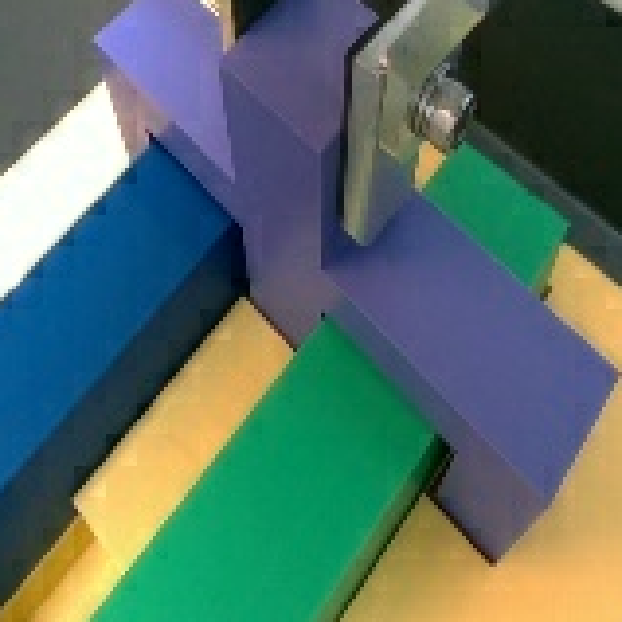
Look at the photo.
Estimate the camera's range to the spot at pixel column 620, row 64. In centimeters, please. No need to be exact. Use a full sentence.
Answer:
From the viewpoint of this photo, the spot at pixel column 620, row 64 is 24 cm away.
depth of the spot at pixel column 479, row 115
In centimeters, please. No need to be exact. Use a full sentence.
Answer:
The distance from the camera to the spot at pixel column 479, row 115 is 29 cm.
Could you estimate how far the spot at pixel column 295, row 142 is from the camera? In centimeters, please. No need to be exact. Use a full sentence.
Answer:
From where the picture was taken, the spot at pixel column 295, row 142 is about 13 cm away.
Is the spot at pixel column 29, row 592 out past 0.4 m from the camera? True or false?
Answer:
False.
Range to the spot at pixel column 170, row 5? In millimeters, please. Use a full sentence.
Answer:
The spot at pixel column 170, row 5 appears at a camera distance of 186 mm.
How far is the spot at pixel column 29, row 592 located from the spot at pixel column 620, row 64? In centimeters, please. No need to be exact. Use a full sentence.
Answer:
The spot at pixel column 620, row 64 lies at a distance from the spot at pixel column 29, row 592 of about 25 cm.
